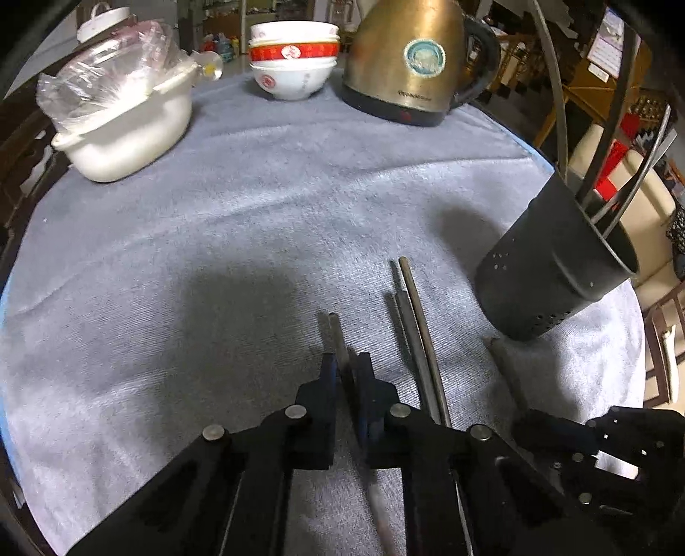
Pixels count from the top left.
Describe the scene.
A black robot gripper reaches over a table covered with a grey-blue cloth, where some thin sticks lie near its jaws. A kettle, a stack of bowls and a white container with clear plastic in it sit toward the far edge, and a dark holder with long utensils is on the right. Furniture and household clutter are visible in the background.
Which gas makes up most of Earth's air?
Nitrogen
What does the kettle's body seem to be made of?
Metal
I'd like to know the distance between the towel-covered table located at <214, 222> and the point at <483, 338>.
The distance is about 0.186 meters.
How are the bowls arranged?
Stacked together
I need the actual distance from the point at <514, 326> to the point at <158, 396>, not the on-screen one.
Around 0.209 meters.
